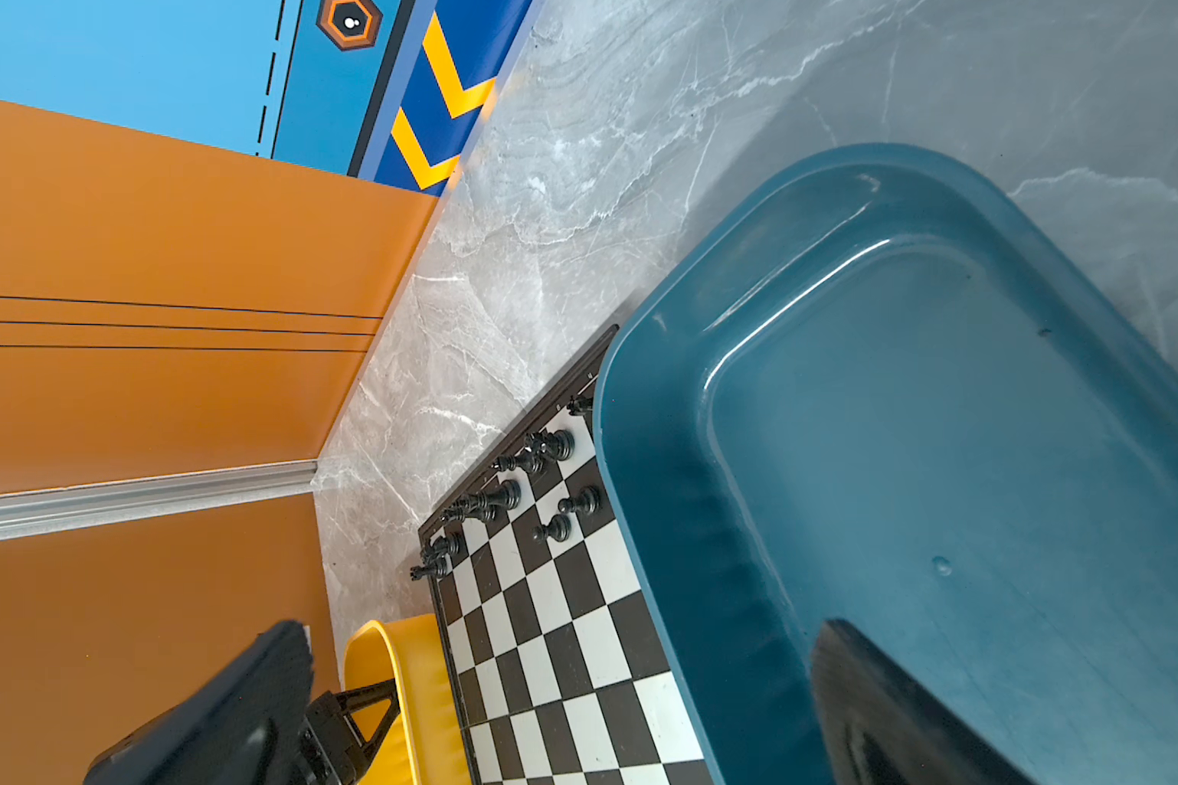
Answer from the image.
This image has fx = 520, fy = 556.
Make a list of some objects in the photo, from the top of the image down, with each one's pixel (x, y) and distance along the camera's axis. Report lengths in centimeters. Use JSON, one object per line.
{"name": "black chess piece", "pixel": [558, 445], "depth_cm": 31.5}
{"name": "black chess piece", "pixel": [507, 495], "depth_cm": 36.2}
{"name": "black chess piece", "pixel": [452, 544], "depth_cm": 43.1}

